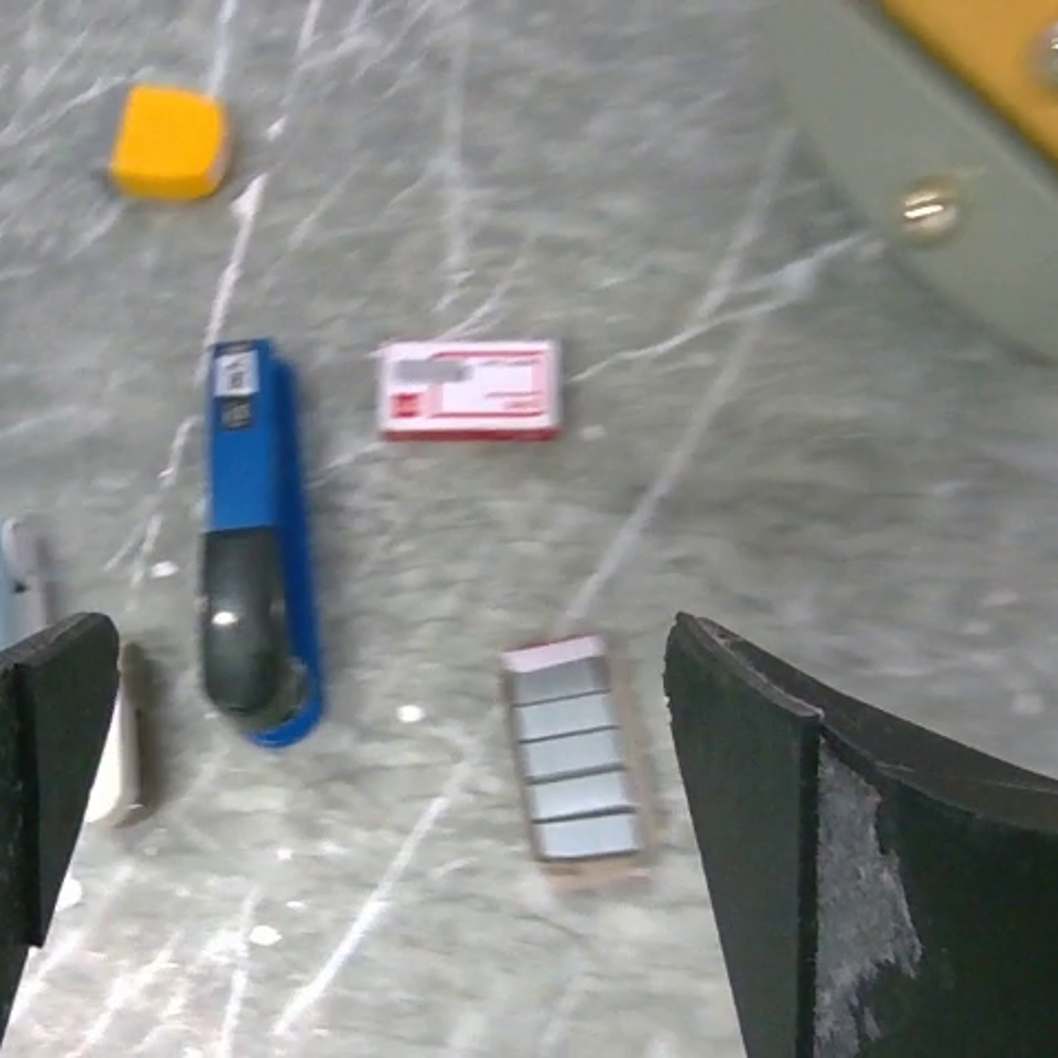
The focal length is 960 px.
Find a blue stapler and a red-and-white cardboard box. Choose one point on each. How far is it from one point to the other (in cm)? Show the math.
Blue stapler: pixel (261, 655), depth ~ 30.7 cm
Red-and-white cardboard box: pixel (468, 391), depth ~ 37.1 cm
Gap across the image ~ 11.6 cm
Depth gap = 37.1 - 30.7 = 6.4 cm
Straight-line distance = sqrt(gap across the image**2 + depth gap**2) = sqrt(11.6**2 + 6.4**2) = 13.2 cm
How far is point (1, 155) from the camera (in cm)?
42.6
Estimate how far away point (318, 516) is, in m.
0.38
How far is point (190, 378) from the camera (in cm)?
39.6
